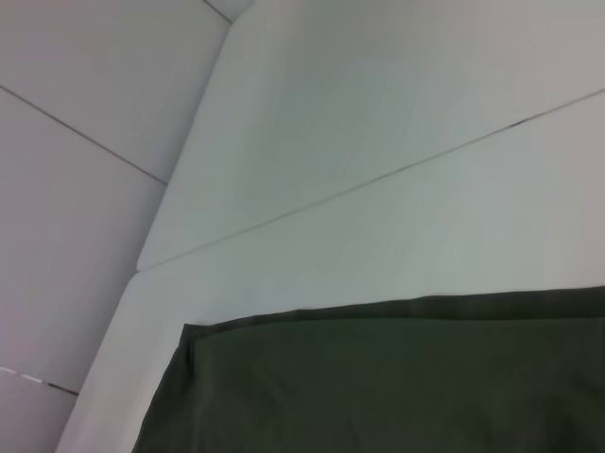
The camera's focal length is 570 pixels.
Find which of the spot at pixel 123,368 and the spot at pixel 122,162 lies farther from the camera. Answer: The farther one is the spot at pixel 122,162.
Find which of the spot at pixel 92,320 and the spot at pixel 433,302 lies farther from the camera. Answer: The farther one is the spot at pixel 92,320.
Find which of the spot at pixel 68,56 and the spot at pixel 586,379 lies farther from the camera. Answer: The farther one is the spot at pixel 68,56.
